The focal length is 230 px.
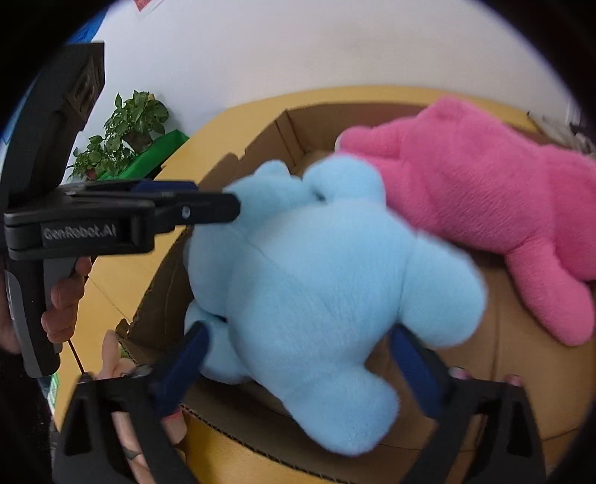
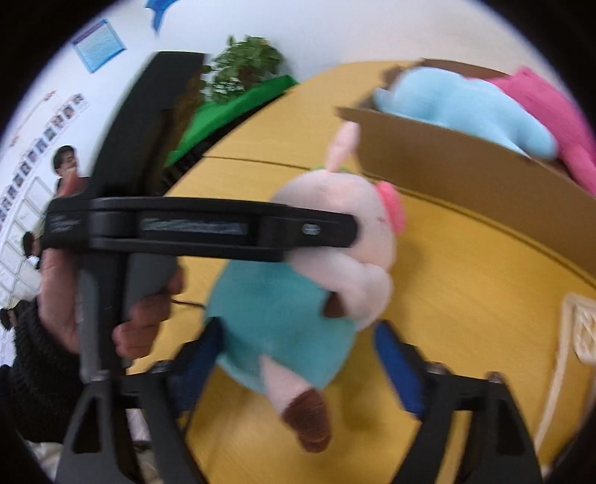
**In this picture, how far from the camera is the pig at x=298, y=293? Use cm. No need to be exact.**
11

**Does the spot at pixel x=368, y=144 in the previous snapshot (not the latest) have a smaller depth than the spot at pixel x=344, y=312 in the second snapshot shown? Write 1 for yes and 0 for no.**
0

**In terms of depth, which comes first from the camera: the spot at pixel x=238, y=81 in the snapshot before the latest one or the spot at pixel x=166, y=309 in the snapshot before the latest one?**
spot at pixel x=166, y=309 in the snapshot before the latest one

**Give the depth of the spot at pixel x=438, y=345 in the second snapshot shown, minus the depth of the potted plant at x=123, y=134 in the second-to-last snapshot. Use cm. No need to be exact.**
-58

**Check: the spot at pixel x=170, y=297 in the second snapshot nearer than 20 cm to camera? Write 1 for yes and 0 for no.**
1

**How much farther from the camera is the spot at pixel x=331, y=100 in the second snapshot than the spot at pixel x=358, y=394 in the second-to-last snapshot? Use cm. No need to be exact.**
38

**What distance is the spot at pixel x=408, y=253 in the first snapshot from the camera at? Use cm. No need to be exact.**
10

